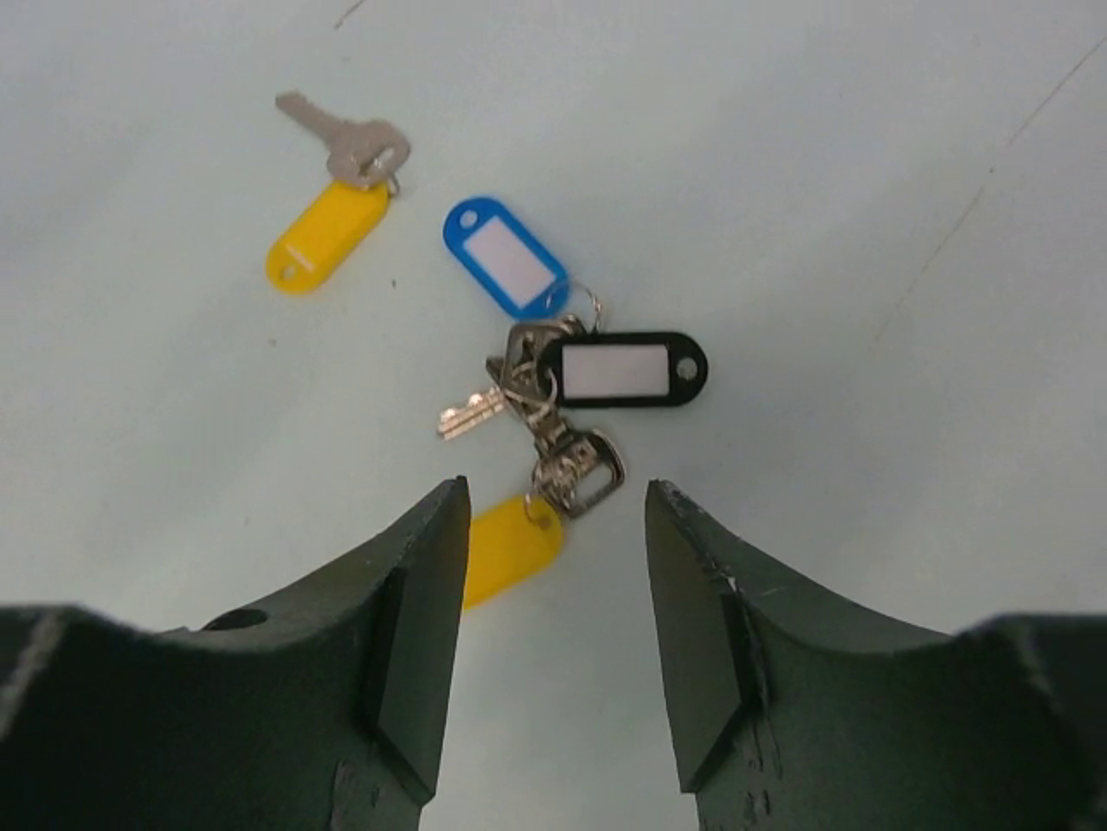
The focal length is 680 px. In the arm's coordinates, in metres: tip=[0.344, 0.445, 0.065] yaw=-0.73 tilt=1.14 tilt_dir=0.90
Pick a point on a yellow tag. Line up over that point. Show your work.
Yellow tag: pixel (343, 215)
Going straight down, the gripper lands at: (578, 516)
Gap right in the picture ≈ -0.073 m
Gap up in the picture ≈ 0.095 m
Picture right, in the arm's axes = (cos(yaw), sin(yaw)) = (cos(-0.73), sin(-0.73)) = (0.745, -0.667)
Picture up, in the arm's axes = (-sin(yaw), cos(yaw)) = (0.667, 0.745)
Move = gap right × picture right + gap up × picture up = -0.073 × (0.745, -0.667) + 0.095 × (0.667, 0.745) = (0.009, 0.119) m
Target = tip + move = (0.344, 0.445) + (0.009, 0.119) = (0.353, 0.564) m
Distance to move = √(0.009² + 0.119²) = 0.119 m
Lined up before moving (within 0.02 m)? 0.119 ≥ 0.02, so no
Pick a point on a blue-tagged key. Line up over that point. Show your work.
Blue-tagged key: pixel (516, 269)
Going straight down, the gripper lands at: (578, 516)
Gap right in the picture ≈ -0.017 m
Gap up in the picture ≈ 0.073 m
Picture right, in the arm's axes = (cos(yaw), sin(yaw)) = (cos(-0.73), sin(-0.73)) = (0.745, -0.667)
Picture up, in the arm's axes = (-sin(yaw), cos(yaw)) = (0.667, 0.745)
Move = gap right × picture right + gap up × picture up = -0.017 × (0.745, -0.667) + 0.073 × (0.667, 0.745) = (0.036, 0.066) m
Target = tip + move = (0.344, 0.445) + (0.036, 0.066) = (0.380, 0.511) m
Distance to move = √(0.036² + 0.066²) = 0.075 m
Lined up before moving (within 0.02 m)? 0.075 ≥ 0.02, so no
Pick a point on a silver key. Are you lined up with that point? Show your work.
Silver key: pixel (367, 156)
Going straight down, the gripper lands at: (578, 516)
Gap right in the picture ≈ -0.066 m
Gap up in the picture ≈ 0.116 m
Picture right, in the arm's axes = (cos(yaw), sin(yaw)) = (cos(-0.73), sin(-0.73)) = (0.745, -0.667)
Picture up, in the arm's axes = (-sin(yaw), cos(yaw)) = (0.667, 0.745)
Move = gap right × picture right + gap up × picture up = -0.066 × (0.745, -0.667) + 0.116 × (0.667, 0.745) = (0.028, 0.130) m
Target = tip + move = (0.344, 0.445) + (0.028, 0.130) = (0.372, 0.575) m
Distance to move = √(0.028² + 0.130²) = 0.133 m
Lined up (within 0.02 m)? 0.133 ≥ 0.02, so no
